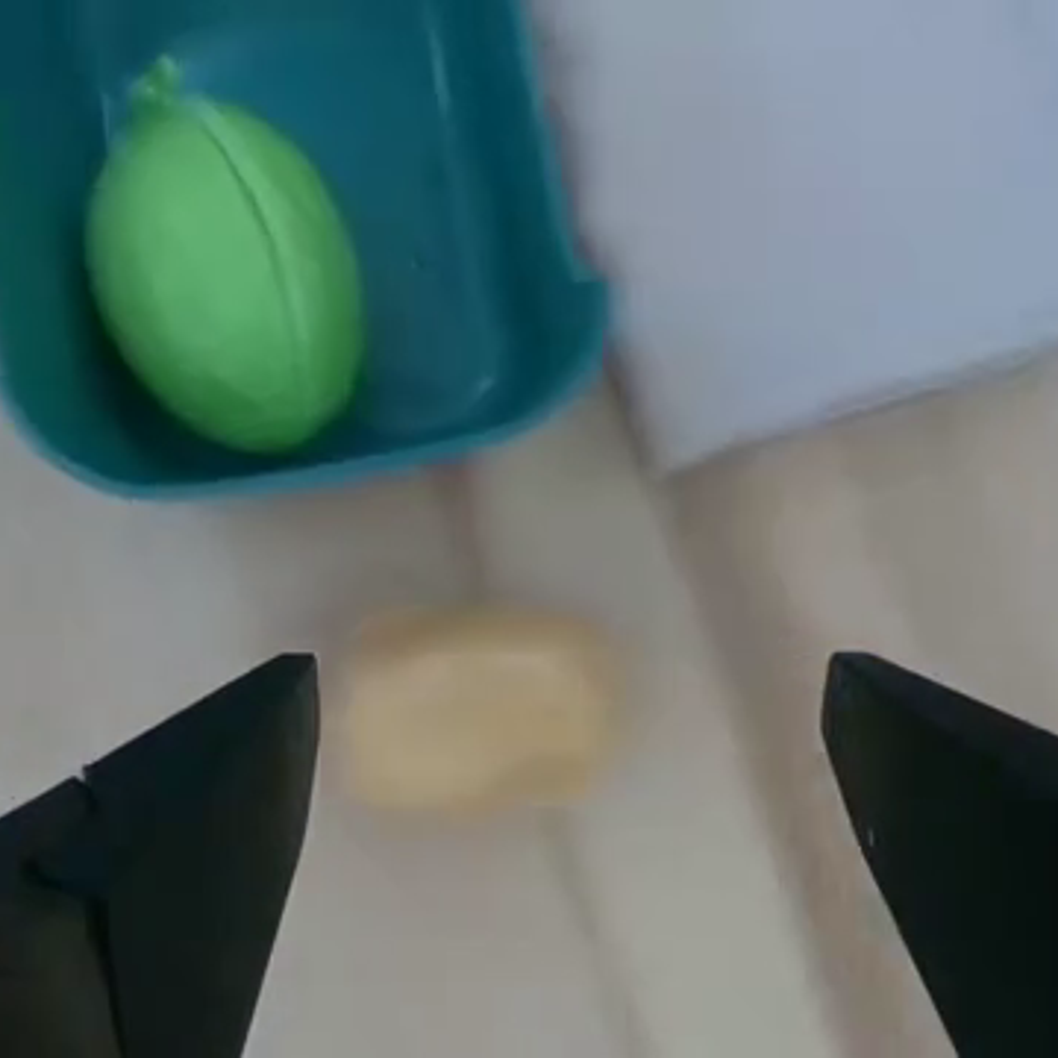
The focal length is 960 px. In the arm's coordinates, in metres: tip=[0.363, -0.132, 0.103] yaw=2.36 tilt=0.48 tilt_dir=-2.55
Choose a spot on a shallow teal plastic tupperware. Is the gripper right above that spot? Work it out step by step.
Shallow teal plastic tupperware: at (389, 83)
Going straight down, the gripper lands at: (504, 681)
Error right in the picture: about -0.025 m
Error up in the picture: about 0.139 m
Picture right, in the arm's axes = (cos(yaw), sin(yaw)) = (cos(2.36), sin(2.36)) = (-0.710, 0.704)
Picture up, in the arm's axes = (-sin(yaw), cos(yaw)) = (-0.704, -0.710)
Move = error right * picture right + error up * picture up = -0.025 * (-0.710, 0.704) + 0.139 * (-0.704, -0.710) = (-0.080, -0.116) m
New position = tip + move = (0.363, -0.132) + (-0.080, -0.116) = (0.283, -0.248) m
Distance to move = sqrt((-0.080)^2 + (-0.116)^2) = 0.141 m
Lined up (within 0.02 m)? 0.141 >= 0.02, so no
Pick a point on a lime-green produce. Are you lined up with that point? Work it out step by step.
Lime-green produce: at (221, 251)
Going straight down, the gripper lands at: (504, 681)
Error right in the picture: about -0.054 m
Error up in the picture: about 0.079 m
Picture right, in the arm's axes = (cos(yaw), sin(yaw)) = (cos(2.36), sin(2.36)) = (-0.710, 0.704)
Picture up, in the arm's axes = (-sin(yaw), cos(yaw)) = (-0.704, -0.710)
Move = error right * picture right + error up * picture up = -0.054 * (-0.710, 0.704) + 0.079 * (-0.704, -0.710) = (-0.017, -0.094) m
New position = tip + move = (0.363, -0.132) + (-0.017, -0.094) = (0.346, -0.226) m
Distance to move = sqrt((-0.017)^2 + (-0.094)^2) = 0.096 m
Lined up (within 0.02 m)? 0.096 >= 0.02, so no
